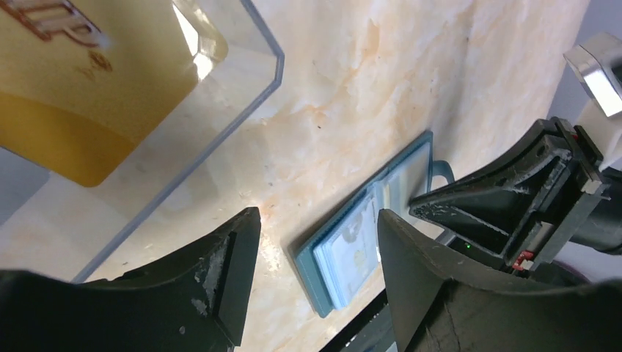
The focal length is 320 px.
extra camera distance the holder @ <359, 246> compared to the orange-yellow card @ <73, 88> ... 14.7 centimetres
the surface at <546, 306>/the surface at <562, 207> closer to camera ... The surface at <546, 306>
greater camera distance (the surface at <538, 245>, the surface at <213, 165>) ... The surface at <538, 245>
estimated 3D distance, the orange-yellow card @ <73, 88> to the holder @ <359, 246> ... 20.4 centimetres
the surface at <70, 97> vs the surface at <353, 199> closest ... The surface at <70, 97>
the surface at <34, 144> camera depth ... 10.2 centimetres
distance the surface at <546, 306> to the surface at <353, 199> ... 19.2 centimetres
